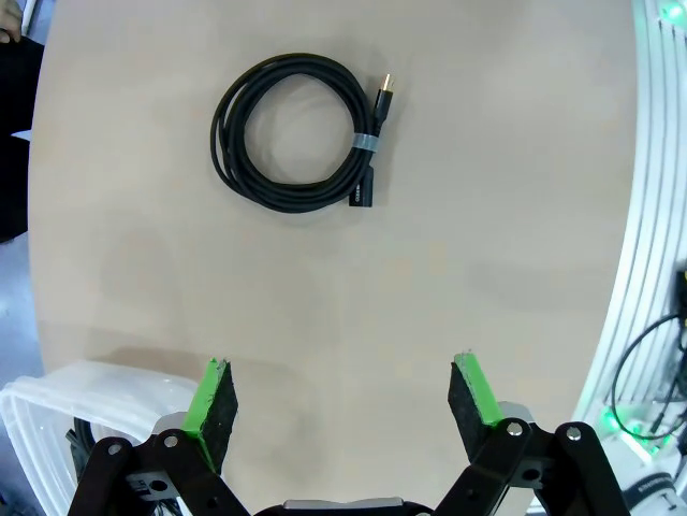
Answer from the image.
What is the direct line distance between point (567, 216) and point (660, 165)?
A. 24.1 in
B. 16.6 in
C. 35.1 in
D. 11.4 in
D. 11.4 in

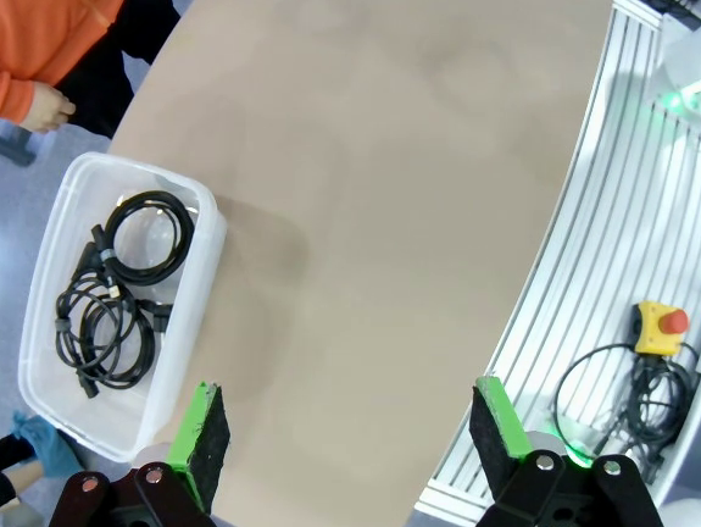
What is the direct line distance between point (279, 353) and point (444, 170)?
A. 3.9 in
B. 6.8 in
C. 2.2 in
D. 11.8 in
D. 11.8 in

